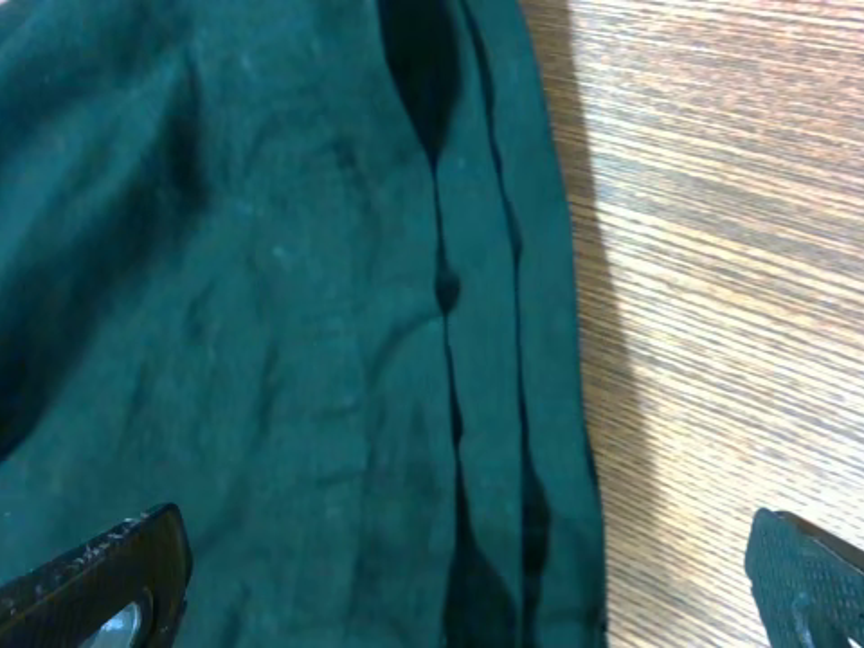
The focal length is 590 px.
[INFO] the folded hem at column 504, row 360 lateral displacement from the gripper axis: 0.7 cm to the right.
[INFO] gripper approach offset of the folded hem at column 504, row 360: 7.5 cm.
